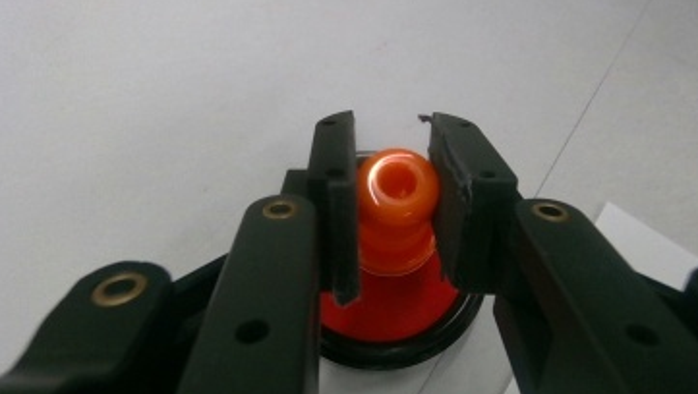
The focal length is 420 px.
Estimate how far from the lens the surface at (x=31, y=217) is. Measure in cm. Its depth is about 13.8 centimetres.
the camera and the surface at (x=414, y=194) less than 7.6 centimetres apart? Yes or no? no
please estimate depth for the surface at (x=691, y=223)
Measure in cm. Close to 14.8 centimetres.
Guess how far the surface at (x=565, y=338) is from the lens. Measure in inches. About 2.2 inches from the camera.
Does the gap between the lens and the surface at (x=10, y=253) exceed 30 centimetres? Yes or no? no
